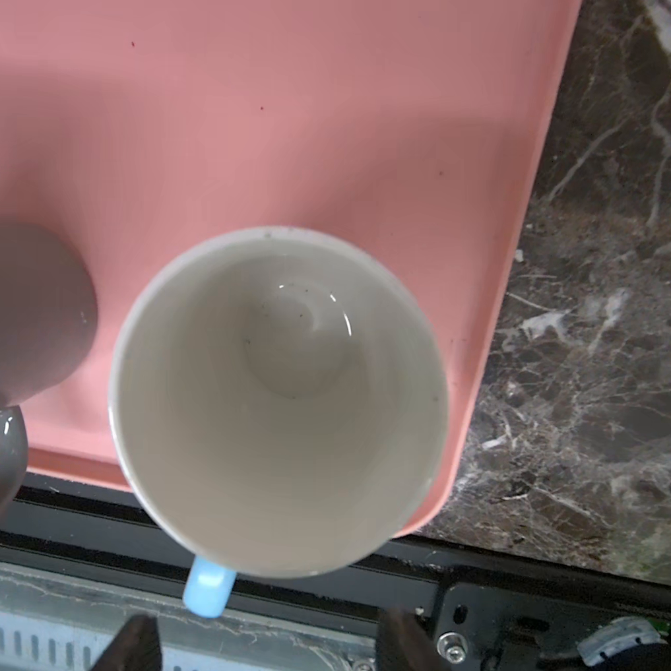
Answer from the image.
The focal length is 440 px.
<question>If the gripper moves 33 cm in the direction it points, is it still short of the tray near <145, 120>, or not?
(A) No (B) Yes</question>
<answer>(A)</answer>
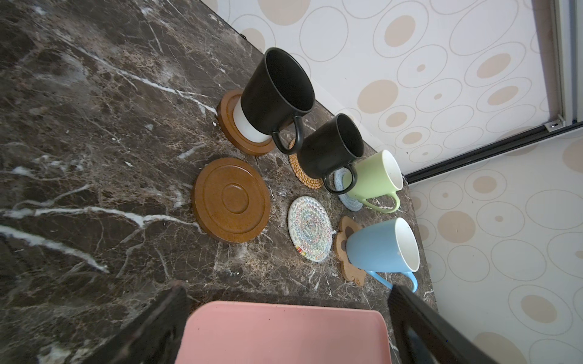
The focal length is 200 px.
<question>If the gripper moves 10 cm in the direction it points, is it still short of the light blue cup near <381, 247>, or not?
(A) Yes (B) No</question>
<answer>(A)</answer>
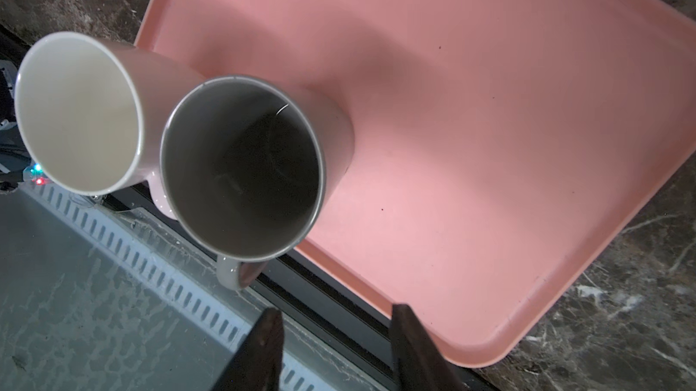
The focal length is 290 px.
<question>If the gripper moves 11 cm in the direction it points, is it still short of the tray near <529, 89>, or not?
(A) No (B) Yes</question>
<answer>(B)</answer>
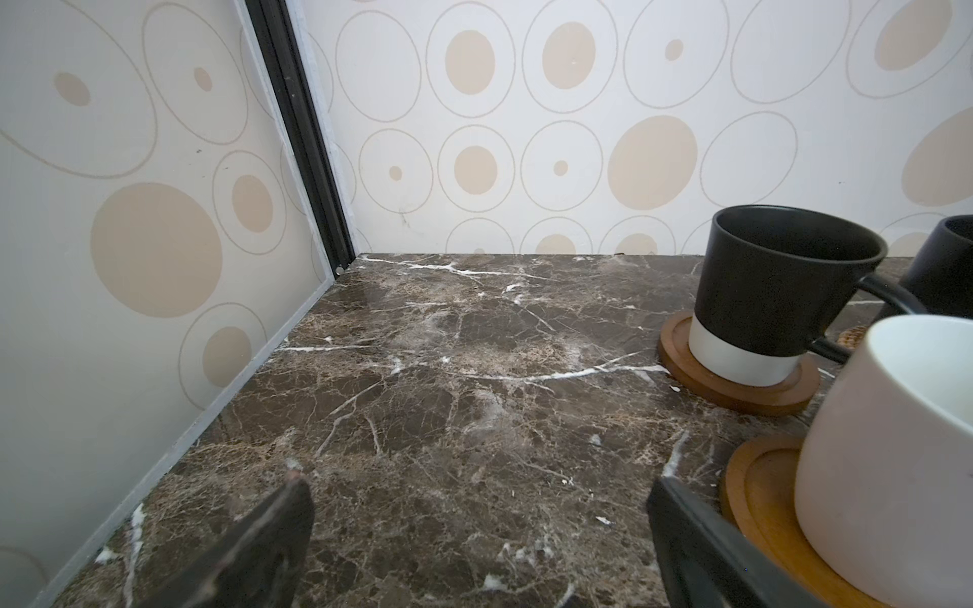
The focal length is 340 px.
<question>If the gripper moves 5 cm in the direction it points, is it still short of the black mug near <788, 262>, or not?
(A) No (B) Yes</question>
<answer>(B)</answer>
